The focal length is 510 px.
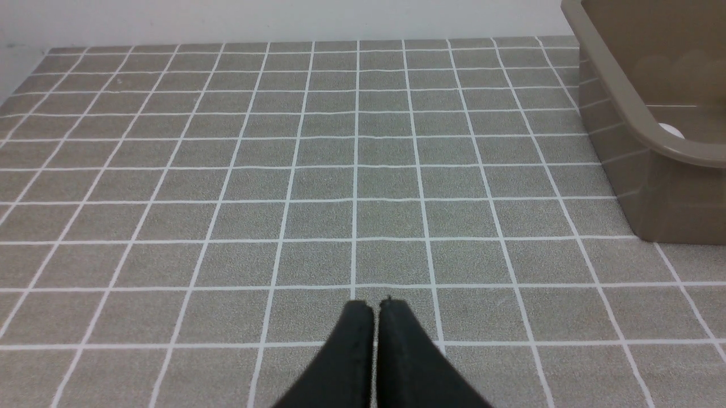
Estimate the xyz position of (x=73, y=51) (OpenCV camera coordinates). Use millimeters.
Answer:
(-294, -160, 518)

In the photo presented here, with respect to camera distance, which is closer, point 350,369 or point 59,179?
point 350,369

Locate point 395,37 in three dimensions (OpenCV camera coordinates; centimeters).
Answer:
(3.2, -18.8, 55.7)

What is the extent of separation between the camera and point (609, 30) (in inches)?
16.36

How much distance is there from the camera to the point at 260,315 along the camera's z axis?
0.281 metres

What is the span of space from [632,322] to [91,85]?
46.7 cm

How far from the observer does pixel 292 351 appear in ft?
0.869

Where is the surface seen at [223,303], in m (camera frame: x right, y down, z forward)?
(-0.079, 0.052, 0.287)

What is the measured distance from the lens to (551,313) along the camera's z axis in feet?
0.940

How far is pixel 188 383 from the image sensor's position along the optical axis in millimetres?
250

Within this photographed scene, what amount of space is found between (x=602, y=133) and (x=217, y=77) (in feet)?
1.094

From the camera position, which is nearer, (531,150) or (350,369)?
(350,369)

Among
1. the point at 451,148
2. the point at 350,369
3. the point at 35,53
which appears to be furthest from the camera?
the point at 35,53

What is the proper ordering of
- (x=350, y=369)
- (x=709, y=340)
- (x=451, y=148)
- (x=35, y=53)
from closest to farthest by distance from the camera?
(x=350, y=369) < (x=709, y=340) < (x=451, y=148) < (x=35, y=53)

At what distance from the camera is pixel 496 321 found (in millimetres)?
282

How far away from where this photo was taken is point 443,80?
1.594 ft

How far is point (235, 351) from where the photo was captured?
0.264 m

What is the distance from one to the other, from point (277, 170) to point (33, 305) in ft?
0.561

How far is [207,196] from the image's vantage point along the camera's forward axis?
1.159 ft

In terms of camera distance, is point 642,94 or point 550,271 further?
point 642,94

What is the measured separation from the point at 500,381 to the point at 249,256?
16.0cm

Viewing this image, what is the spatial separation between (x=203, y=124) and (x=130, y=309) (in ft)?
0.607

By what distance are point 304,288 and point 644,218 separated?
0.669 ft
